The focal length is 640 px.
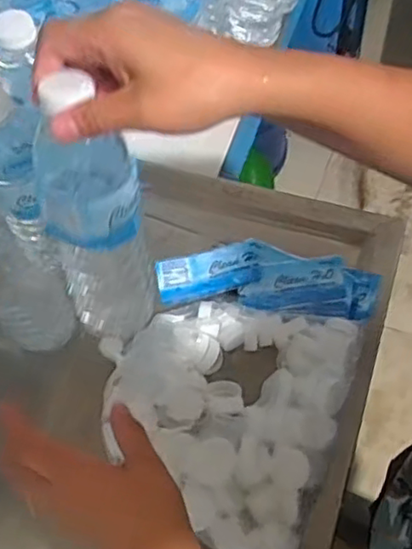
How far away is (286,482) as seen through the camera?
19.20 inches

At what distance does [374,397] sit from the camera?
1395 millimetres

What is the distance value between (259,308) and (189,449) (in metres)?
0.14

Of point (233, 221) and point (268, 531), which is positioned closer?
point (268, 531)

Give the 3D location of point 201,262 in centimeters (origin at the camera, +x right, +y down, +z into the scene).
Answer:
(-0.4, -1.1, 62.0)

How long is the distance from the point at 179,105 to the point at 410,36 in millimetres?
1951

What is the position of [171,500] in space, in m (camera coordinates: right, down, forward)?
(-0.021, 0.139, 0.383)

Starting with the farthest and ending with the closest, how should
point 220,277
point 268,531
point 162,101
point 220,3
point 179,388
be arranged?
point 220,3
point 220,277
point 179,388
point 268,531
point 162,101

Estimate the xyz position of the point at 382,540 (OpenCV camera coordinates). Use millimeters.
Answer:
(131, 198, 452)

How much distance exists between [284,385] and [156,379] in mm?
110

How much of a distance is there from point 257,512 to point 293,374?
12.0 centimetres

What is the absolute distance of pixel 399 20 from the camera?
80.11 inches

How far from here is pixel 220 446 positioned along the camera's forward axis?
1.632 feet

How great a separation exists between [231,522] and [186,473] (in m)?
0.05

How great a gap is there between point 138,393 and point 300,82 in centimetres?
29.1

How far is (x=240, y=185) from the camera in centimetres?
66.1

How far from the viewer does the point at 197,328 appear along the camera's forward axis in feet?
1.83

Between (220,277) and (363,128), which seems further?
(220,277)

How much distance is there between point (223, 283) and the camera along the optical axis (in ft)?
1.99

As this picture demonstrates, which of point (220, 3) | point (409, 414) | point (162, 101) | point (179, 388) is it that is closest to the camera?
point (162, 101)

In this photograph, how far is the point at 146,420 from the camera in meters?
0.53

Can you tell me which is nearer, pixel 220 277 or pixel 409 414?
pixel 220 277

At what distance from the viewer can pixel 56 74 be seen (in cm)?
38.6
